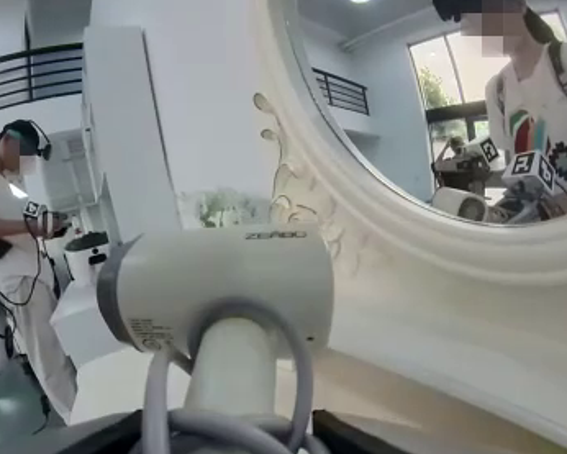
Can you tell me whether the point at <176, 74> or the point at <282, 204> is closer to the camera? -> point at <282, 204>
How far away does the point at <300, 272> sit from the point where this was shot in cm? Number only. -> 11.3
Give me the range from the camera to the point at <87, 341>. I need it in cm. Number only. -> 68.9
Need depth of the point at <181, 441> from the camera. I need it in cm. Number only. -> 6.0
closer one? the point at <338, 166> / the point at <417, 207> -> point at <417, 207>
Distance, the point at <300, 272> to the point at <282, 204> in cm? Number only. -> 31.6
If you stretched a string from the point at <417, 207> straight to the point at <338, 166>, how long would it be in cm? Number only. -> 10.8
